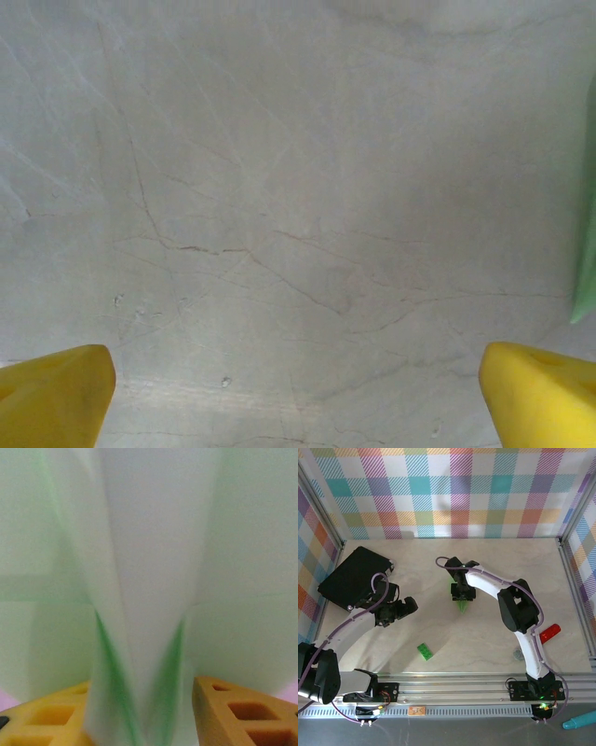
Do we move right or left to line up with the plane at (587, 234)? right
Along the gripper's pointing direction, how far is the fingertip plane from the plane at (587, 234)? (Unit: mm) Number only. 151
